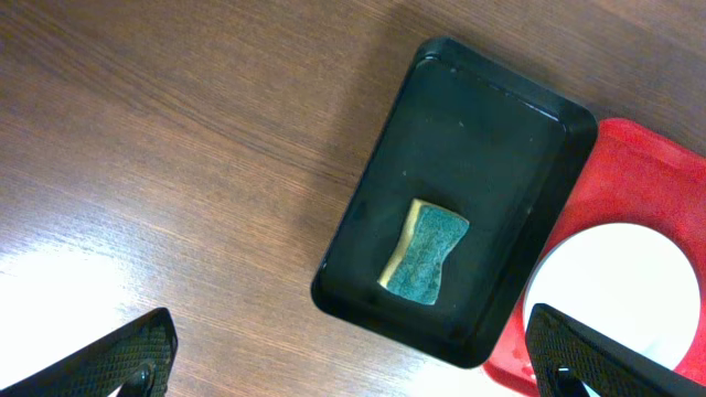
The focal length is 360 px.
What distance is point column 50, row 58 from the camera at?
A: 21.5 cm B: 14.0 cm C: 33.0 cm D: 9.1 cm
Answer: C: 33.0 cm
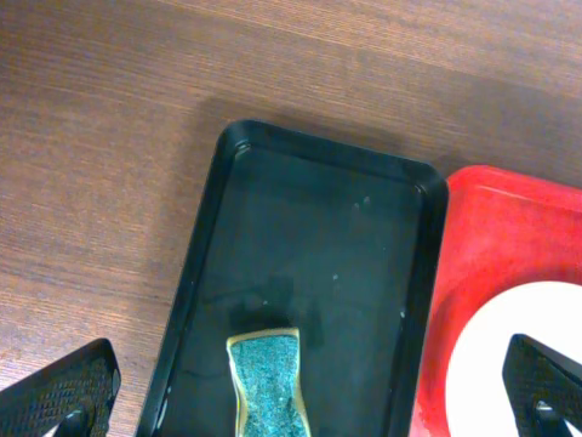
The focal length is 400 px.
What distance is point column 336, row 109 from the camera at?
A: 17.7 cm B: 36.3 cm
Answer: B: 36.3 cm
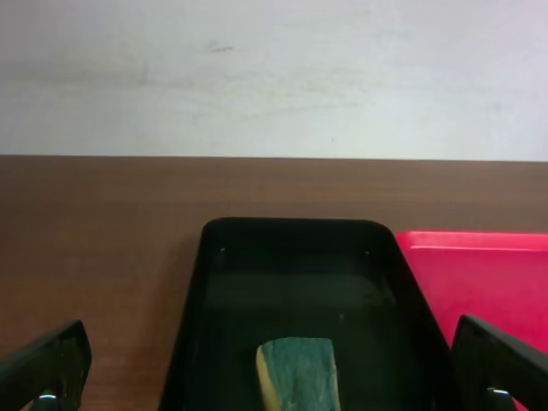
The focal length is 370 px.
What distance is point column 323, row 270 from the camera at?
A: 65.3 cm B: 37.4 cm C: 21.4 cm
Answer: B: 37.4 cm
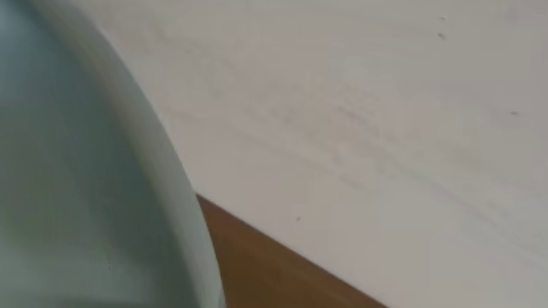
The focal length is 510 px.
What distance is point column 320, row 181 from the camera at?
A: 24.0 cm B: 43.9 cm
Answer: B: 43.9 cm
